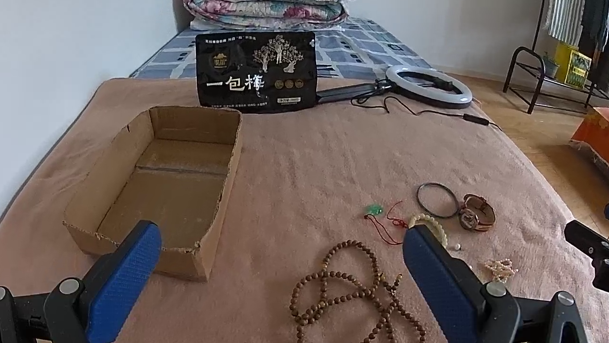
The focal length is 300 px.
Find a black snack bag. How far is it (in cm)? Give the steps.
Position in the image: (244, 71)
Opposite edges: (196, 72), (316, 72)
Size in the image = 316 - 196 = 120 px
Actual size ≈ 23.3 cm
Depth = focal length * actual size / size in the image = 300 * 23.3 / 120 = 58.2 cm
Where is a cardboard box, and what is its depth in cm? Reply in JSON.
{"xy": [167, 170], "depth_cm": 40.9}
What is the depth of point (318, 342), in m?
0.22
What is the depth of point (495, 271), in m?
0.27
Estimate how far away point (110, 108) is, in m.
0.57
